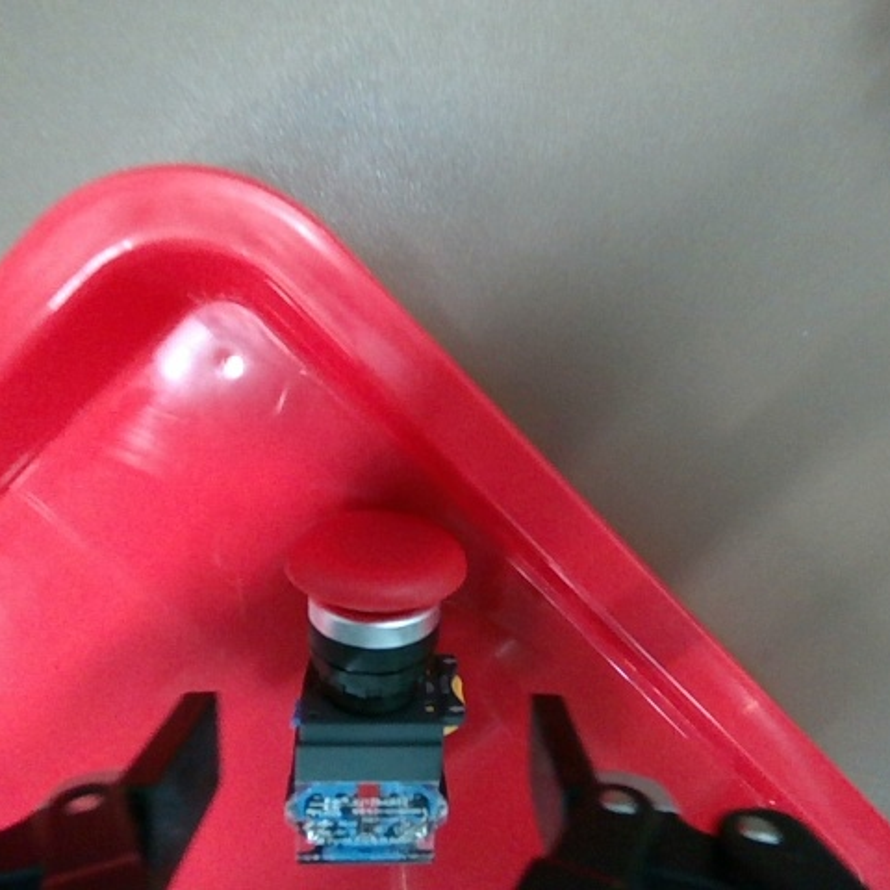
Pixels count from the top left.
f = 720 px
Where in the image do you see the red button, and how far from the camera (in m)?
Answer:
(371,688), 0.150 m
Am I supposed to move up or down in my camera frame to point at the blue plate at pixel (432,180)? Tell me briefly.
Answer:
The camera can't see the blue plate from here.
